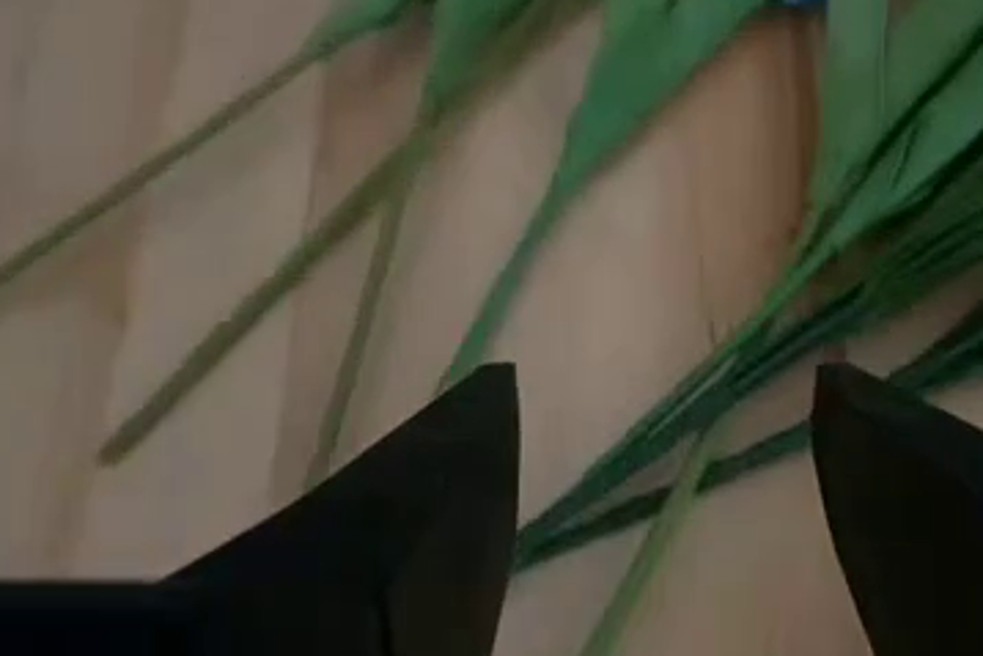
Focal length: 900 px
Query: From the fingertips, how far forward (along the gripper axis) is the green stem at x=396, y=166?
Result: 5.3 inches
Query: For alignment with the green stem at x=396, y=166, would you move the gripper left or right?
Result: left
